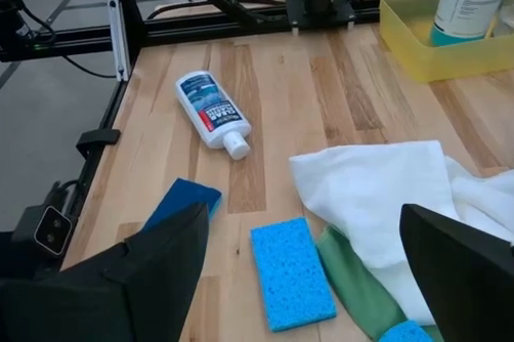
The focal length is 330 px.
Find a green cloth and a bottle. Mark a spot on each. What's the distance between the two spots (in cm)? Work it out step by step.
Green cloth: pixel (371, 305), depth ≈ 31.3 cm
Bottle: pixel (214, 113), depth ≈ 46.3 cm
Gap across the image ≈ 26.8 cm
Depth gap = 46.3 - 31.3 = 15.0 cm
Total distance = sqrt(gap across the image^2 + depth gap^2) = sqrt(26.8^2 + 15.0^2) = 30.7 cm
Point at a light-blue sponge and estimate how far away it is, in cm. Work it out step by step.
Pixel: (298, 299)
Opposite edges: (260, 281), (321, 266)
Size in pixels = sqrt((321 - 260)^2 + (281 - 266)^2) = 63 px
Real size ≈ 6.1 cm
Depth = focal length * real size / size in pixels = 330 * 6.1 / 63 = 32.0 cm
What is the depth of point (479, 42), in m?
0.479
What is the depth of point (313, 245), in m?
0.344
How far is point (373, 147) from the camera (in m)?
0.374
